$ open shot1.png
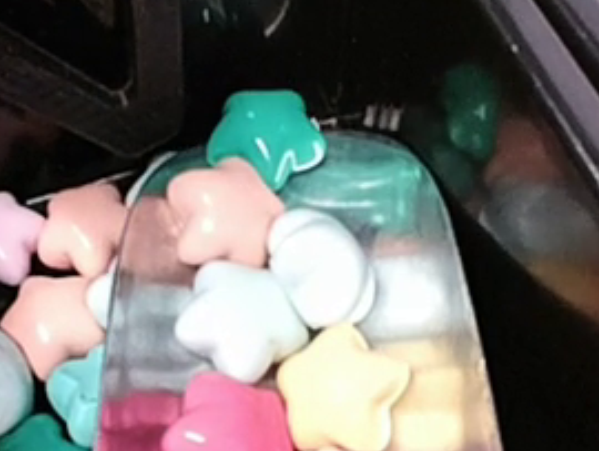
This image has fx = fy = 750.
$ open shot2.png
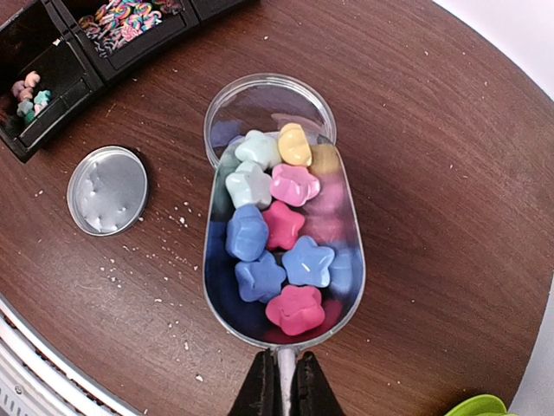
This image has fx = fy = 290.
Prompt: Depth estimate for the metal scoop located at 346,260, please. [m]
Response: 0.107 m.

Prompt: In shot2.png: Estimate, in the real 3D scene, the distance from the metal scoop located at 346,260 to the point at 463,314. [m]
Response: 0.258 m.

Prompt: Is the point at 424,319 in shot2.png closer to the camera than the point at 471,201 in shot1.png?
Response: No.

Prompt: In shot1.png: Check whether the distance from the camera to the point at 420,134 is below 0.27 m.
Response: Yes.

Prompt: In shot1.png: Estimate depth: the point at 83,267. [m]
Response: 0.145 m.

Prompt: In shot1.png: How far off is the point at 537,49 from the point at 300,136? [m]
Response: 0.052 m.

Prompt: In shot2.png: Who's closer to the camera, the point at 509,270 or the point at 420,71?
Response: The point at 509,270.

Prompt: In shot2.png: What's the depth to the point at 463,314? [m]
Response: 0.267 m.

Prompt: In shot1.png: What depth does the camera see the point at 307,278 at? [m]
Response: 0.125 m.

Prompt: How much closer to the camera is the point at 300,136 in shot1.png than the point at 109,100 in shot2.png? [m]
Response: 0.127 m.

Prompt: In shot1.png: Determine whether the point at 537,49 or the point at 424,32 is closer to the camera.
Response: The point at 537,49.

